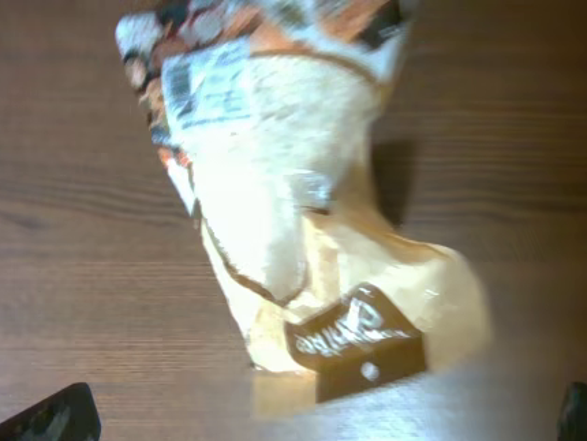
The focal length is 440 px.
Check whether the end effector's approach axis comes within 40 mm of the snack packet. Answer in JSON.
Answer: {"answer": false}
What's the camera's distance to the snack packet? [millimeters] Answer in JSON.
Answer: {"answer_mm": 202}
